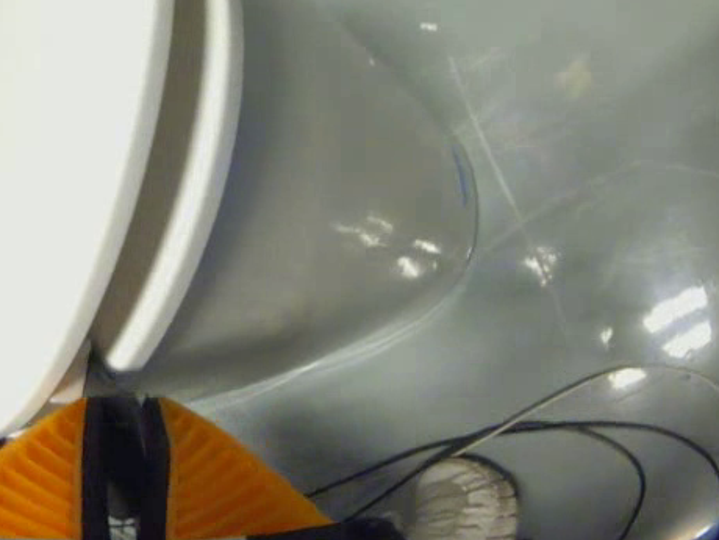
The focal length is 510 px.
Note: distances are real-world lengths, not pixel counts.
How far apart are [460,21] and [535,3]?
7.4 centimetres

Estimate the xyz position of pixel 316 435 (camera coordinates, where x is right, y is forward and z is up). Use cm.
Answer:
(-2.6, 44.3, -16.8)

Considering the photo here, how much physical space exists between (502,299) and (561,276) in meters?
0.048

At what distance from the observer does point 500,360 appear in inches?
14.23

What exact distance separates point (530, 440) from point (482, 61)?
0.321m

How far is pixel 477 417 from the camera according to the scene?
366mm

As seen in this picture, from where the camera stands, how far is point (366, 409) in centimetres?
41.8

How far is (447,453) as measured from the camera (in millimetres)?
362

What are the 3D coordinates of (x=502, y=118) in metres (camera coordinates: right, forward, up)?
(0.121, 0.378, 0.124)

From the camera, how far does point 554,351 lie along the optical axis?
341 millimetres

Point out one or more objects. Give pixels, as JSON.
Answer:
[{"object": "pale grey bowl", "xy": [335, 216]}, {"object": "glossy grey floor", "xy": [569, 91]}, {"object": "white seat ring", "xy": [194, 138]}, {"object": "white oval plastic toilet lid", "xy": [30, 162]}]

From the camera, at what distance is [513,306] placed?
0.360 meters

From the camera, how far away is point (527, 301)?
0.355 m

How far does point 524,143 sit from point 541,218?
66 mm

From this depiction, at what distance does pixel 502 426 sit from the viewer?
34.4 cm
